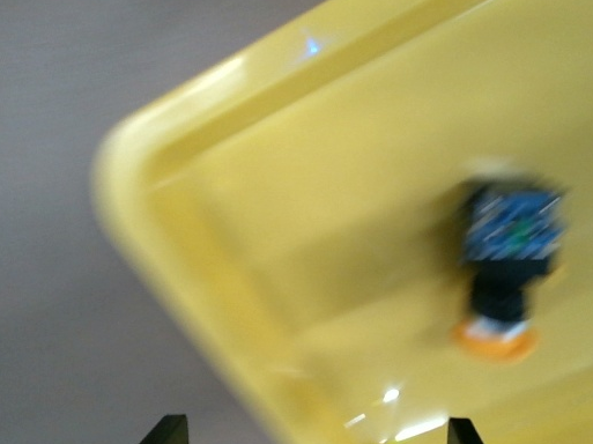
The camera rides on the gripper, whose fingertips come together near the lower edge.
Is the yellow button @ [508, 275] at a distance of less than 20 centimetres from the tips of the gripper fingers?
=> Yes.
